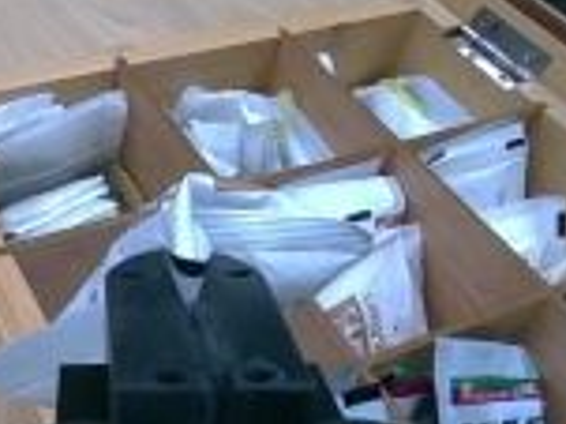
<question>Could you check which is nearer to the camera, the point at (58, 28) or the point at (290, 121)?
A: the point at (58, 28)
B: the point at (290, 121)</question>
<answer>B</answer>
<question>Could you check which is nearer to the camera, the point at (515, 283) or the point at (204, 354)?
A: the point at (204, 354)
B: the point at (515, 283)</question>
<answer>A</answer>
<question>Let me know the depth of the point at (327, 144).
A: 310 millimetres
B: 105 millimetres
C: 61 millimetres
D: 180 millimetres</question>
<answer>A</answer>
<question>how far away is the point at (204, 80) from the camera in this shot
A: 120 millimetres
B: 311 millimetres
C: 193 millimetres
D: 74 millimetres</question>
<answer>B</answer>
<question>Could you work out the distance between the point at (515, 283) and the point at (204, 354)?
A: 99 millimetres
B: 189 millimetres</question>
<answer>B</answer>
